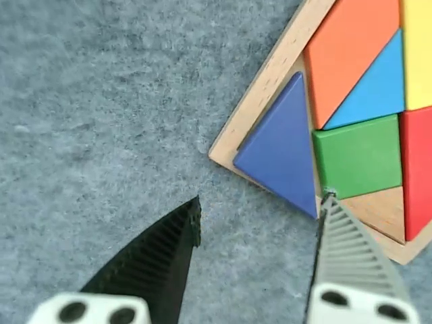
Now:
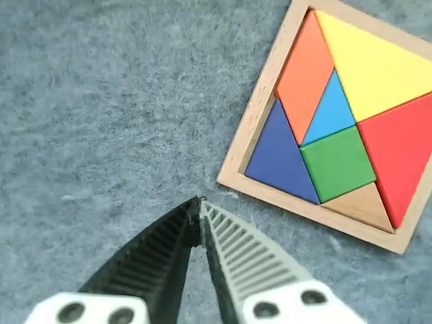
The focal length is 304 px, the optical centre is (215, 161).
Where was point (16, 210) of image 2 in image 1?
out of view
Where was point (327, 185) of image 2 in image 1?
[344, 179]
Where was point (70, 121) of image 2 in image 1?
[26, 25]
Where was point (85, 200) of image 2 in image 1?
[43, 134]
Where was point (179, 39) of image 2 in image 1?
out of view
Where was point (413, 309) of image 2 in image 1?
hidden
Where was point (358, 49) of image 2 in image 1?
out of view
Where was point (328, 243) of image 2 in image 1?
hidden
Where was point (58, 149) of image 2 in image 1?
[9, 63]
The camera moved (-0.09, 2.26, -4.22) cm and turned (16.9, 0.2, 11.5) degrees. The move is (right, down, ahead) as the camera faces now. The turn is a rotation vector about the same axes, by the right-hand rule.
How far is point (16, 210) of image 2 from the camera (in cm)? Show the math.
Match in image 1: out of view, so can't triangulate
Depth by eye: about 17.9 cm
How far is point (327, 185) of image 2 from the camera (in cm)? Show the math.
Match in image 1: (344, 179)
Lens distortion: small
With the camera's turn undone = (344, 179) rotated by (-16.9, -0.2, -11.5) degrees = (360, 244)
Shift in y = 244 - 185 = 59 px
Pixels from centre = 244 - 161 = 83 px
Depth = (focal length * move down - pixels from centre * move ahead) / shift = (304 * 2.26 - 83 * (-4.22)) / 59 = (687.04 - (-350.26)) / 59 = 1037.3 / 59 = 17.6 cm
